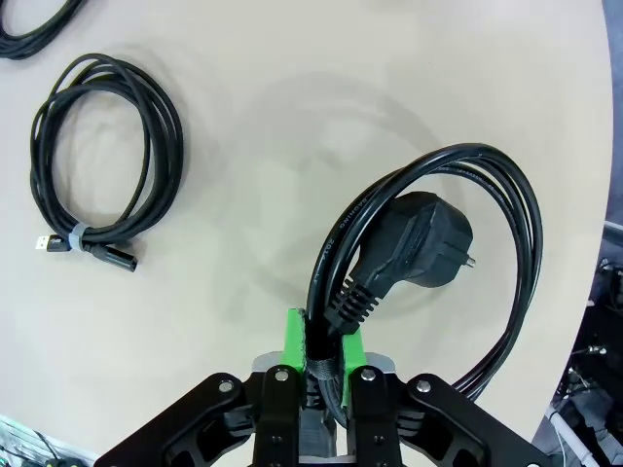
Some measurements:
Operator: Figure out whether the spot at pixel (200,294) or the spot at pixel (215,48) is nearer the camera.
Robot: The spot at pixel (215,48)
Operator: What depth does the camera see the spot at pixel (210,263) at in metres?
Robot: 0.240 metres
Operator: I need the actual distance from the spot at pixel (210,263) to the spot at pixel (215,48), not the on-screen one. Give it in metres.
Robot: 0.149 metres
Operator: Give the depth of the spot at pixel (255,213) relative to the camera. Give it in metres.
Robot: 0.232 metres
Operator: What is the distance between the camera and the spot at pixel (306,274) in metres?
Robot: 0.242 metres
